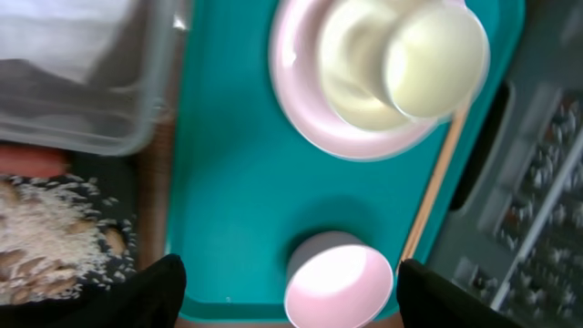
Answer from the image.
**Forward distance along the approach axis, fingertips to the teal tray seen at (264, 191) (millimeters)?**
~189 millimeters.

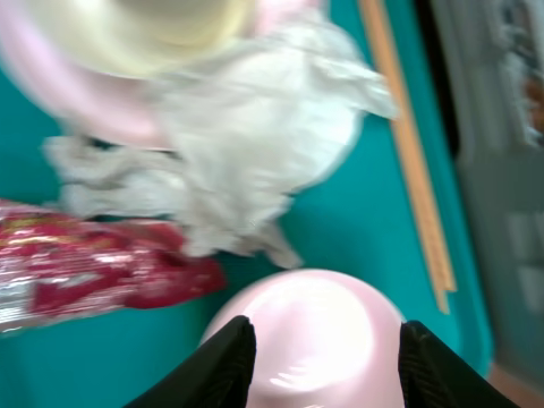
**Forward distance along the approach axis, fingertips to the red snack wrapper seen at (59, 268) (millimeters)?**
~86 millimeters.

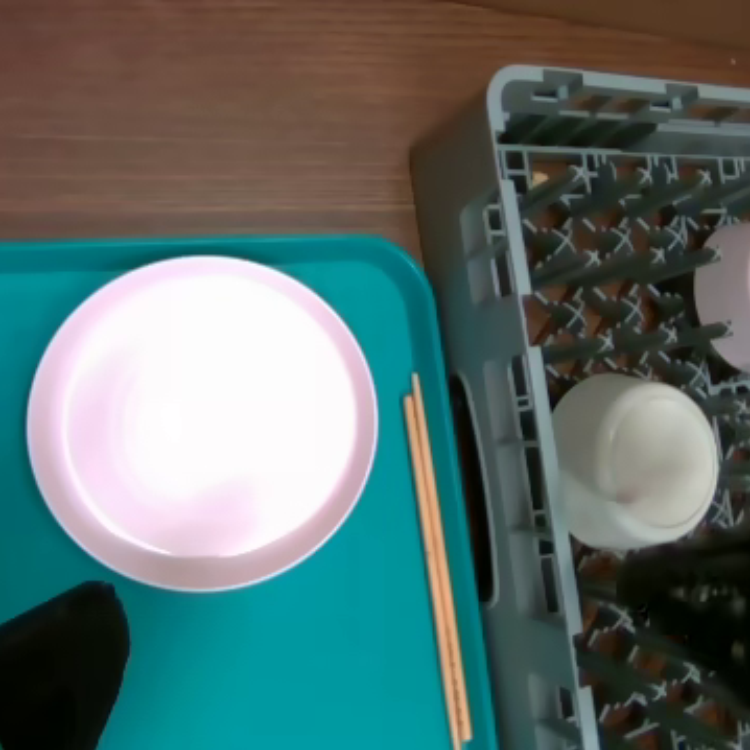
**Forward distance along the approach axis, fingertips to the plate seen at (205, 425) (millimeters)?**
~268 millimeters.

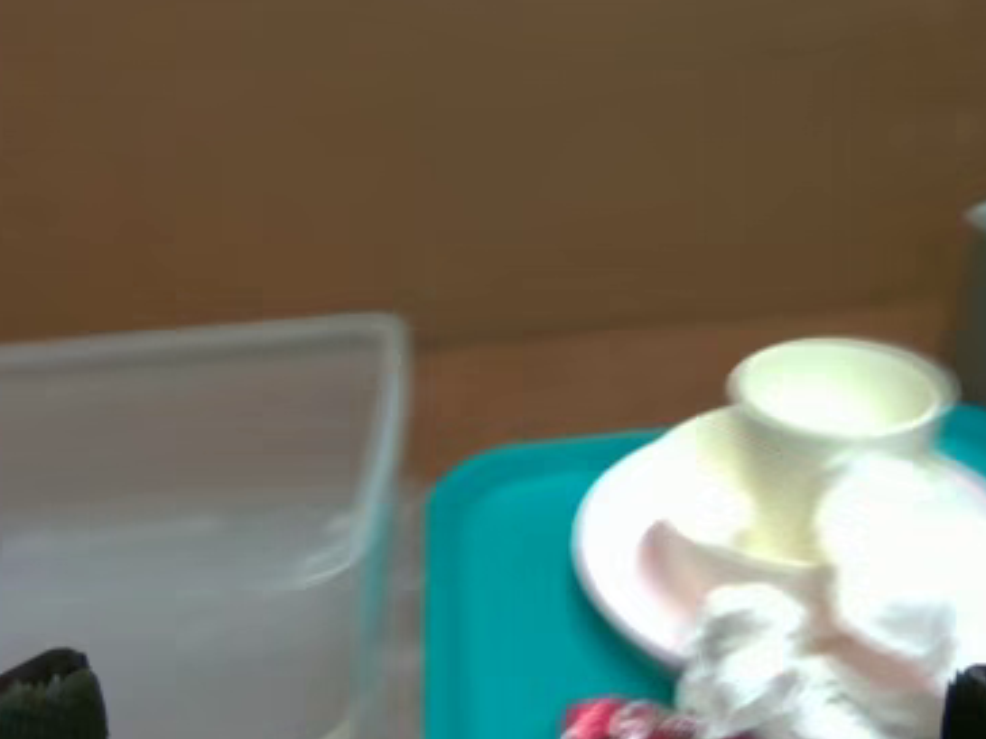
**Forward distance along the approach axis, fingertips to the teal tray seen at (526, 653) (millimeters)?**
~195 millimeters.

